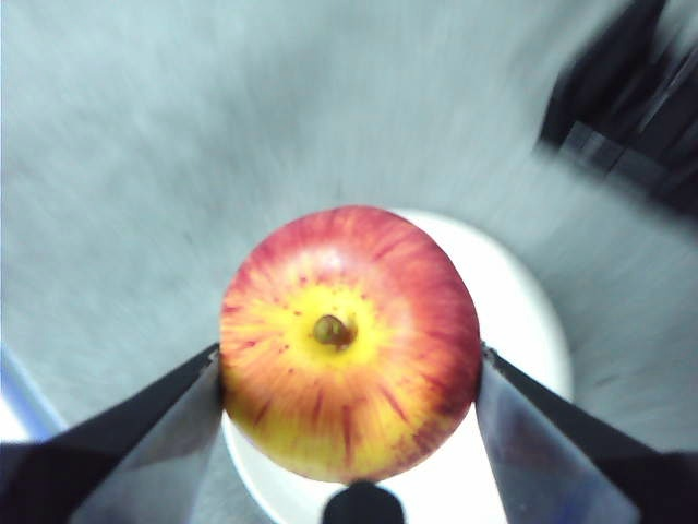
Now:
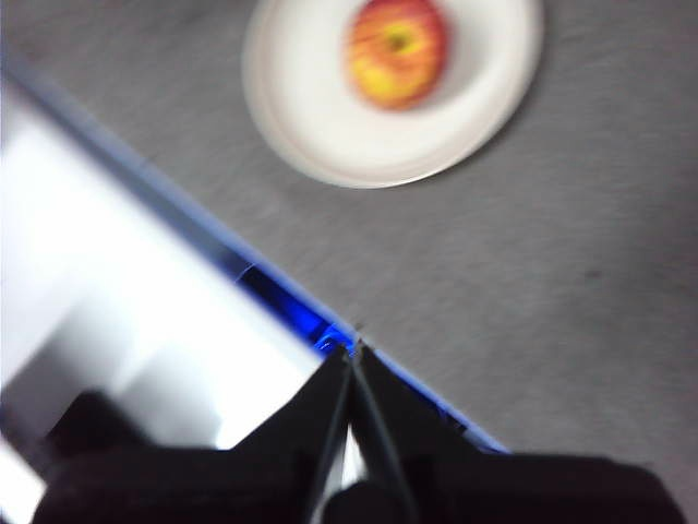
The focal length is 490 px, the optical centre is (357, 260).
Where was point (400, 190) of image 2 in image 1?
out of view
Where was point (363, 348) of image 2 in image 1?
on the gripper
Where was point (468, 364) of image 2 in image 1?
out of view
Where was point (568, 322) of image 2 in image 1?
out of view
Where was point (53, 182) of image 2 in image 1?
out of view
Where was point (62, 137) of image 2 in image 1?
[8, 395]
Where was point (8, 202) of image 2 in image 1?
out of view
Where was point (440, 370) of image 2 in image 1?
out of view
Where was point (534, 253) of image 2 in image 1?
out of view
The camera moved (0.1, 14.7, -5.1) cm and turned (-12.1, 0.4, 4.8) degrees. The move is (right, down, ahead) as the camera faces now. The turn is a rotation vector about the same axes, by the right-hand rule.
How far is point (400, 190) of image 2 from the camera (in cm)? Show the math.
Match in image 1: out of view, so can't triangulate
Depth ≈ 36.0 cm
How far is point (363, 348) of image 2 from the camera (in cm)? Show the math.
Match in image 1: it moves with the camera, so can't triangulate
Depth ≈ 12.4 cm
